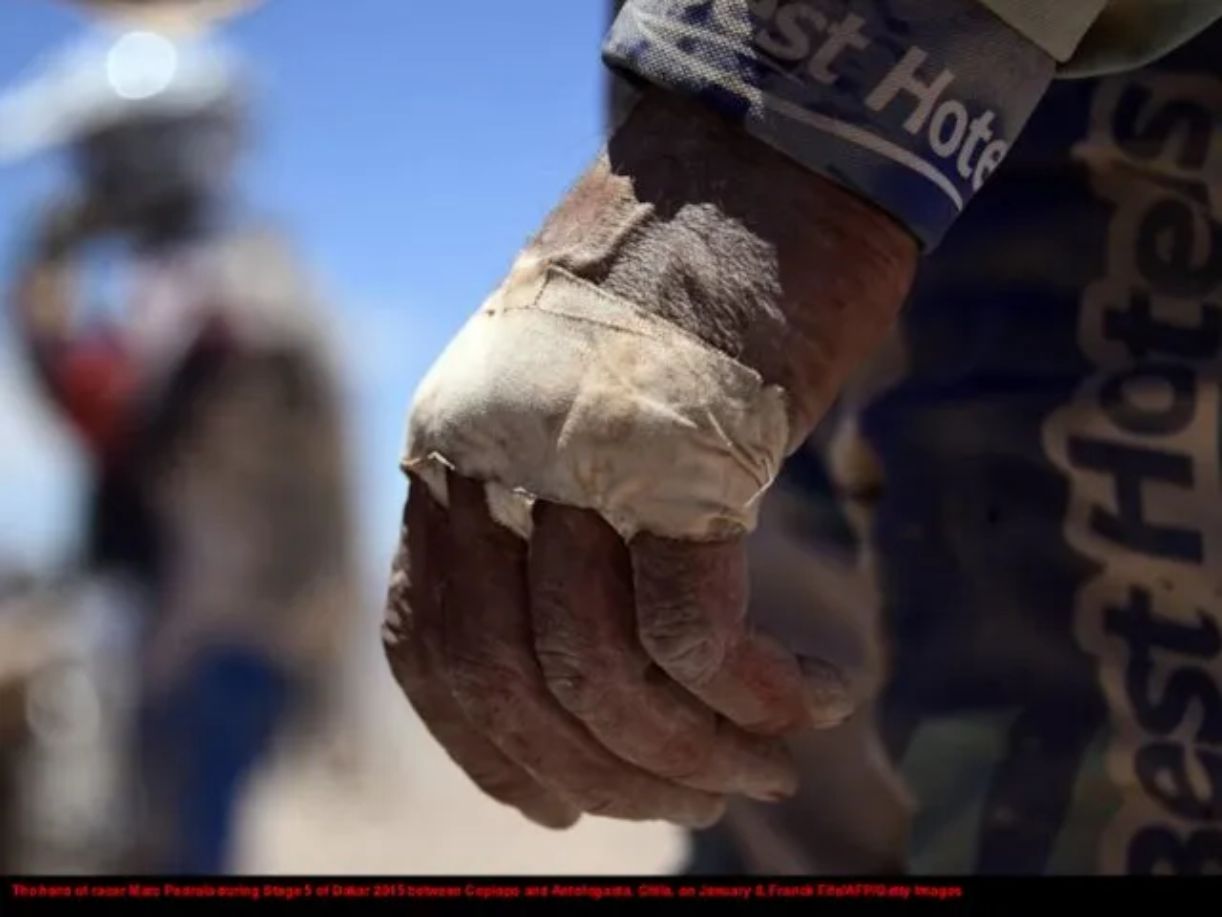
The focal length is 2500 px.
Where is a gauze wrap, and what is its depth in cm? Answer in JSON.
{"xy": [598, 415], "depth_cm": 61.2}
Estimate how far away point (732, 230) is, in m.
0.626
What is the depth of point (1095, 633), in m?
0.758
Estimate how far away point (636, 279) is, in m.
0.627
